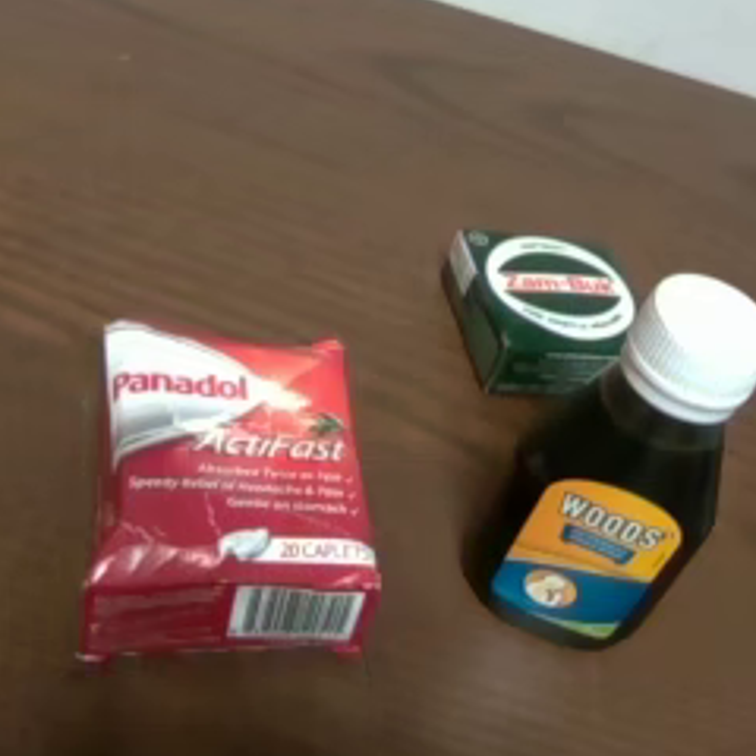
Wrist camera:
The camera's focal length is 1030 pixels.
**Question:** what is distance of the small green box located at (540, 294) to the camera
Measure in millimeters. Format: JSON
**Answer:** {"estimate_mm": 361}

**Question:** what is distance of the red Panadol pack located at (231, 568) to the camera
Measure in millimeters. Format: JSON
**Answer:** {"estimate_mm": 238}

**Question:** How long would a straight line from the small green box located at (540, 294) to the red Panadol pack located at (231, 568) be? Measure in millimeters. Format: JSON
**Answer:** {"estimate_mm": 164}

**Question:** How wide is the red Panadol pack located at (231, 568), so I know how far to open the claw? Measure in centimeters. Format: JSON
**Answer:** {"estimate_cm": 6.6}

